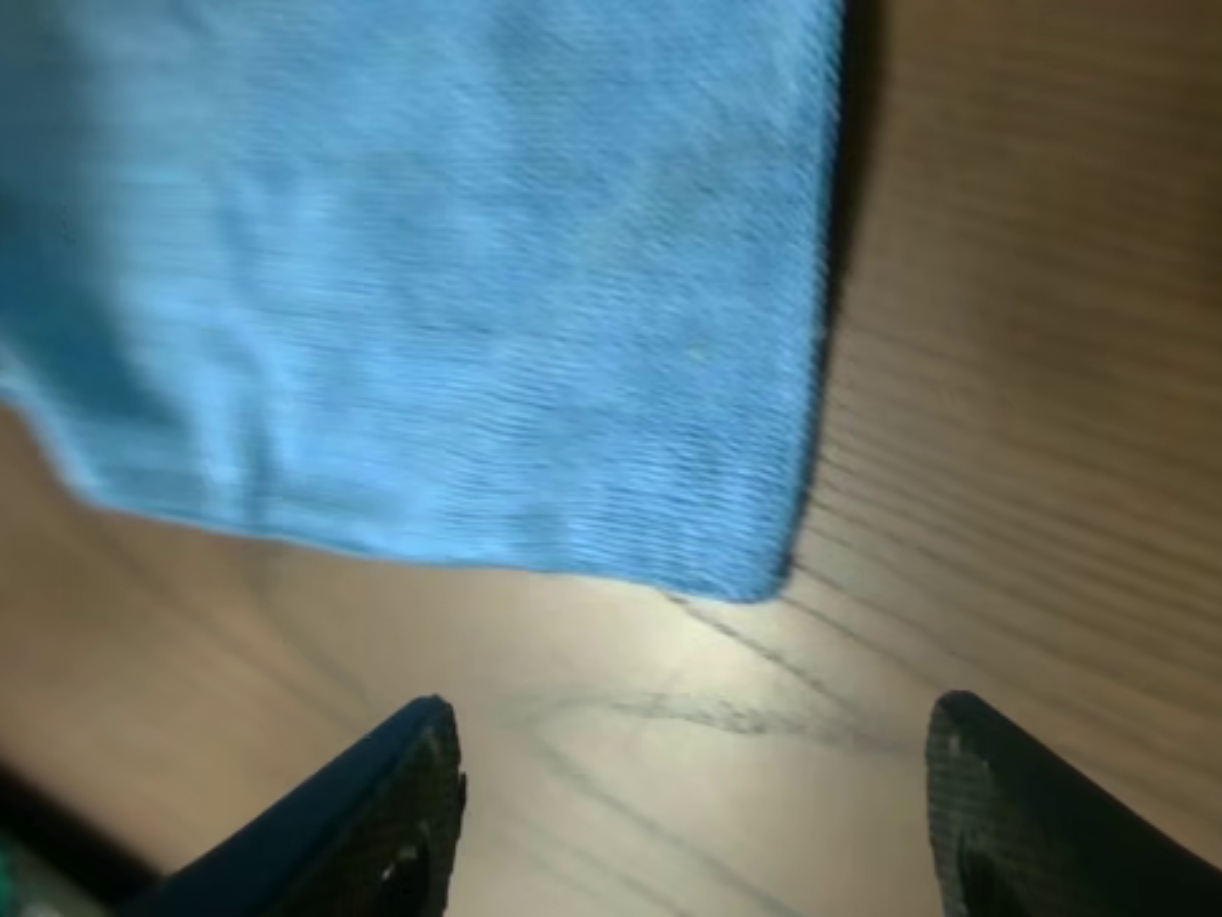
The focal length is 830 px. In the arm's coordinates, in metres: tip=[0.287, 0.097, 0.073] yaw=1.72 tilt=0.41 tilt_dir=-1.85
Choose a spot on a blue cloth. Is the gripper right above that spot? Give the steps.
Blue cloth: at (365, 255)
Where the gripper would land: (836, 524)
Error right in the picture ≈ -0.115 m
Error up in the picture ≈ 0.053 m
Picture right, in the arm's axes = (cos(yaw), sin(yaw)) = (cos(1.72), sin(1.72)) = (-0.149, 0.989)
Picture up, in the arm's axes = (-sin(yaw), cos(yaw)) = (-0.989, -0.149)
Move = error right · picture right + error up · picture up = -0.115 · (-0.149, 0.989) + 0.053 · (-0.989, -0.149) = (-0.035, -0.122) m
Target = tip + move = (0.287, 0.097) + (-0.035, -0.122) = (0.252, -0.025) m
Distance to move = √((-0.035)² + (-0.122)²) = 0.127 m
Lined up (within 0.02 m)? 0.127 ≥ 0.02, so no
